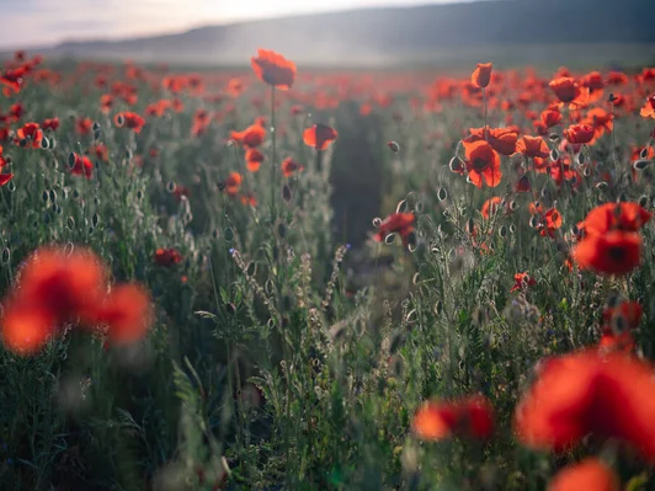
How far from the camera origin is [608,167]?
3437 mm

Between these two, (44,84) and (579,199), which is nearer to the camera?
(579,199)

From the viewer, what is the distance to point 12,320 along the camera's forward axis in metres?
1.61

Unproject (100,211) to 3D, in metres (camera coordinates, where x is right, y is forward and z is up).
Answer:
(-1.18, 3.17, 0.18)

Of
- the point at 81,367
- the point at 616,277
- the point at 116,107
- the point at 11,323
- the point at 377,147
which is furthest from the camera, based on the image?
the point at 377,147

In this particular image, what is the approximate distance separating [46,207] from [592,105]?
158 inches

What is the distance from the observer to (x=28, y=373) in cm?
214

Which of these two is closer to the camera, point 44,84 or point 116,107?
point 116,107

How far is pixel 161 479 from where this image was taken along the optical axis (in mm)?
2186

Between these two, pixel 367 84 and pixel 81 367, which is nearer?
pixel 81 367

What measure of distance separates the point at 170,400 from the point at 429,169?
4123mm

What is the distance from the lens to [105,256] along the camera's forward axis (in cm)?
282

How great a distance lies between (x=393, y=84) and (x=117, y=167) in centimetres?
1195

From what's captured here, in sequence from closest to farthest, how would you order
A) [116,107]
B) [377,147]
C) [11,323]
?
[11,323] < [116,107] < [377,147]

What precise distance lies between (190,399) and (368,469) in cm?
46

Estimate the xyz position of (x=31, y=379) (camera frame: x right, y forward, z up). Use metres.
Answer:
(-1.05, 2.17, -0.48)

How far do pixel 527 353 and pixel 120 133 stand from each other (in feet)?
20.5

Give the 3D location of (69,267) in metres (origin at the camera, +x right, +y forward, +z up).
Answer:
(-0.62, 1.48, -0.05)

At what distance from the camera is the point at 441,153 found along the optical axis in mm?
6079

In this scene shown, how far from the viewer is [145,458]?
2.48 meters

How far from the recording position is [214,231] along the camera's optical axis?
3.44 meters

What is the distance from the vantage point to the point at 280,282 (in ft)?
6.43

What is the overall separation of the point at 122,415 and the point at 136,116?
2.26 m
